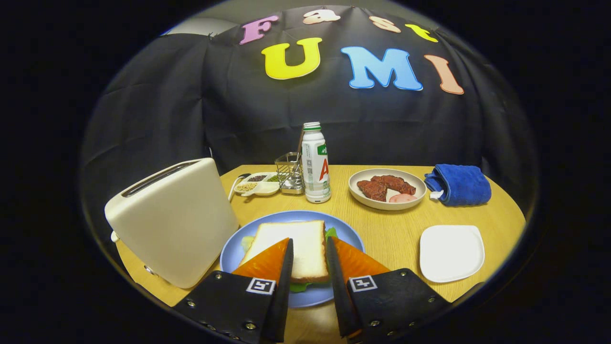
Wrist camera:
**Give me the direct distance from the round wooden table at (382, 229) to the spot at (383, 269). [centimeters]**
Approximately 18.8 cm

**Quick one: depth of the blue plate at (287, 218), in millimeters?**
Approximately 272 mm

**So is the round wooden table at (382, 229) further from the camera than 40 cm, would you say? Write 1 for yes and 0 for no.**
0

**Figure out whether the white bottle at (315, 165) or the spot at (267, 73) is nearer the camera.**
The white bottle at (315, 165)

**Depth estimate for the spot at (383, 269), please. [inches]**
Approximately 3.0 in

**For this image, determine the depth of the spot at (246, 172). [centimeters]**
Approximately 61.9 cm

